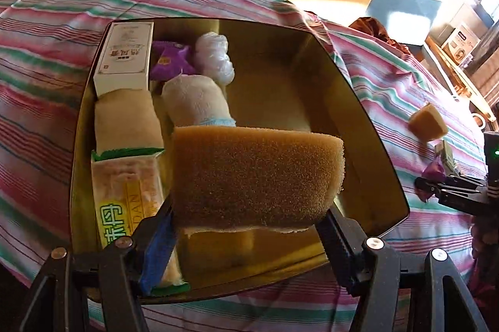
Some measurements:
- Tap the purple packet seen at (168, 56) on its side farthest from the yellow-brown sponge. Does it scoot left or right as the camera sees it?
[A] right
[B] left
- A
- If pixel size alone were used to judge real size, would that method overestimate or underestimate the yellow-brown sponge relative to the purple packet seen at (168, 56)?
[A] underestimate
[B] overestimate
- B
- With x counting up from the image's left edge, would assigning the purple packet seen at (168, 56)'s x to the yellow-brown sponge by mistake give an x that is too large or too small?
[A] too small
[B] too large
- A
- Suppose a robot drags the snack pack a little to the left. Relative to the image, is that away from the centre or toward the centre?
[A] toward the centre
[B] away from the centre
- B
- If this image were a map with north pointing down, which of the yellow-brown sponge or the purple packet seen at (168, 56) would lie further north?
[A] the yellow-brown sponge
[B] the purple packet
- A
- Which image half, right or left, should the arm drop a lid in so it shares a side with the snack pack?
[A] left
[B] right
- A
